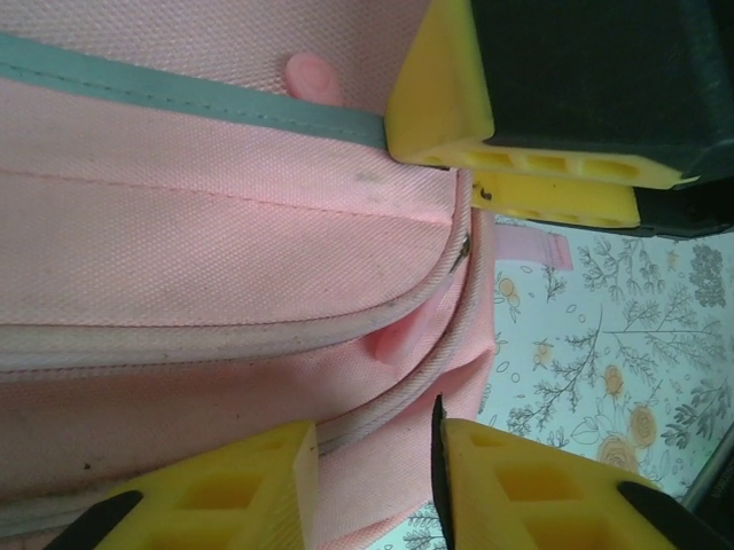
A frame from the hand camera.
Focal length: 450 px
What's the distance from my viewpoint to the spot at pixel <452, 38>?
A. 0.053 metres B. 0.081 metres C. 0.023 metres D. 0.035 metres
B
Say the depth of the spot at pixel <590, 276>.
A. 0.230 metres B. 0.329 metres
B
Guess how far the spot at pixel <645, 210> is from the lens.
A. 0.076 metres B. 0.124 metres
B
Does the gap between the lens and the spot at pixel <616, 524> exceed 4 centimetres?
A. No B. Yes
B
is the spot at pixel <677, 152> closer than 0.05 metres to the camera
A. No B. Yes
A
